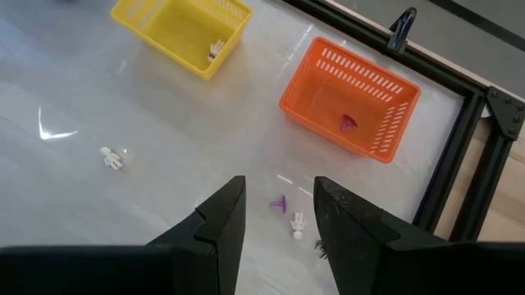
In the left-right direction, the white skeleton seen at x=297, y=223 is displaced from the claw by 3.8cm to the right.
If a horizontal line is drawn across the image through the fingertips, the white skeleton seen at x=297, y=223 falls below it.
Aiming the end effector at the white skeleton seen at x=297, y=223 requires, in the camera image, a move down.
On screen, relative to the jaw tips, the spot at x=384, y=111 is higher.
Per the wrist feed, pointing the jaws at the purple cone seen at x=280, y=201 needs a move down.
